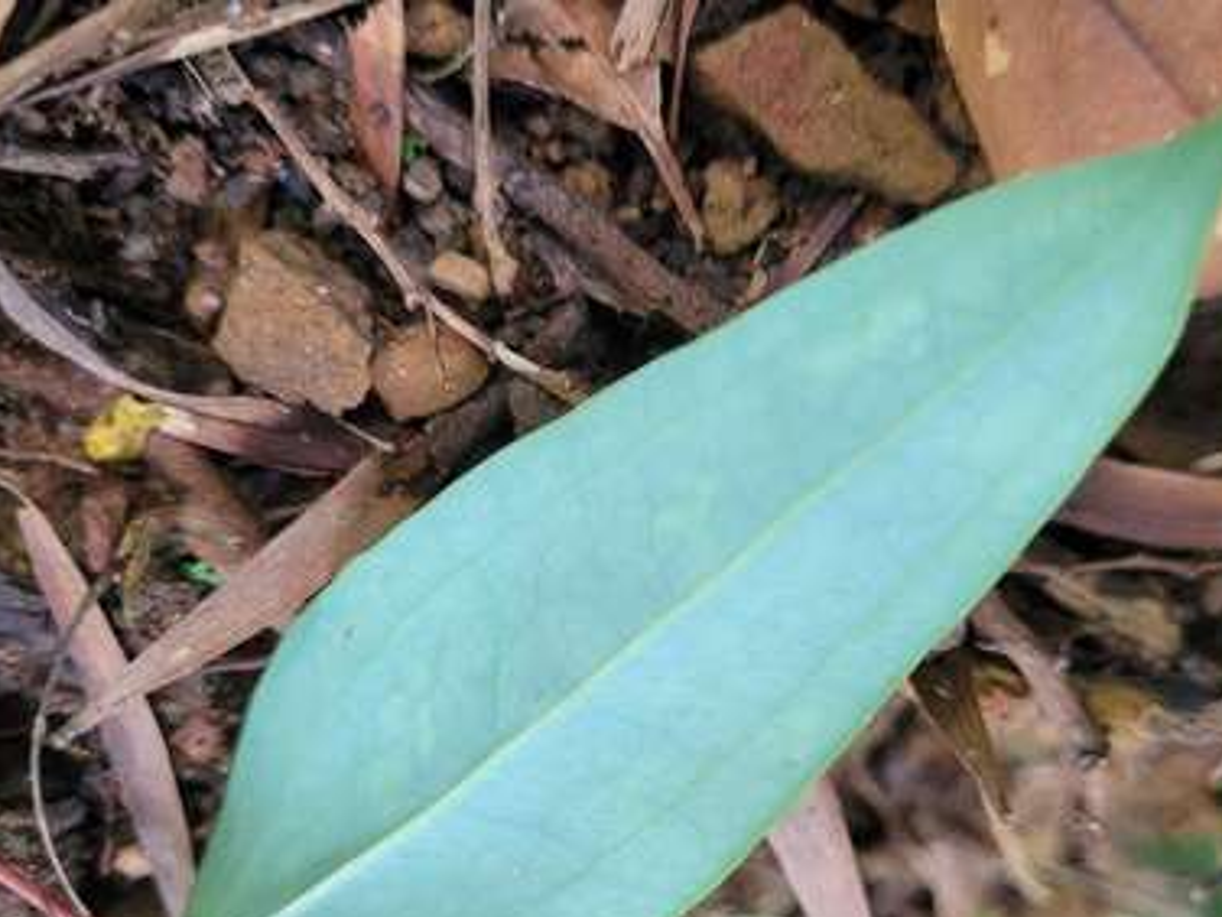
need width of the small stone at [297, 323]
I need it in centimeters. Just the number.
1.6
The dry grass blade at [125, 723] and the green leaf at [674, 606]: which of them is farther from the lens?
dry grass blade
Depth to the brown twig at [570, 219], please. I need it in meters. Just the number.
0.211
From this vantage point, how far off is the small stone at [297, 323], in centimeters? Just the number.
20.9
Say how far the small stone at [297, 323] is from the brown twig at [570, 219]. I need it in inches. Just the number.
1.0
